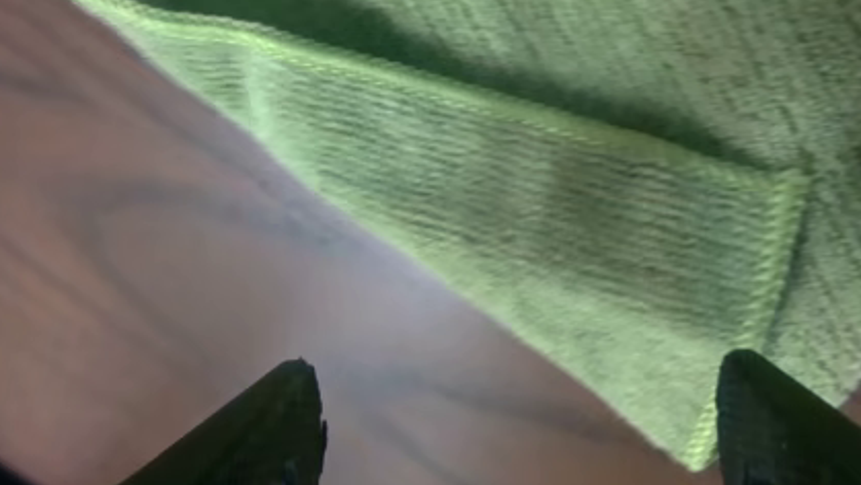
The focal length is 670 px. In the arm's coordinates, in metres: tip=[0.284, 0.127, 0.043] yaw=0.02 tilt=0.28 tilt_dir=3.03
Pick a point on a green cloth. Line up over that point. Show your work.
Green cloth: at (672, 46)
Where the gripper would land: (554, 284)
Error right in the image ≈ 0.017 m
Error up in the image ≈ 0.043 m
Image right, in the arm's axes = (cos(yaw), sin(yaw)) = (cos(0.02), sin(0.02)) = (1.000, 0.020)
Image up, in the arm's axes = (-sin(yaw), cos(yaw)) = (-0.020, 1.000)
Move = error right * image right + error up * image up = 0.017 * (1.000, 0.020) + 0.043 * (-0.020, 1.000) = (0.016, 0.043) m
Target = tip + move = (0.284, 0.127) + (0.016, 0.043) = (0.300, 0.170) m
Distance to move = sqrt(0.016^2 + 0.043^2) = 0.046 m
Lined up already (within 0.02 m)? 0.046 >= 0.02, so no
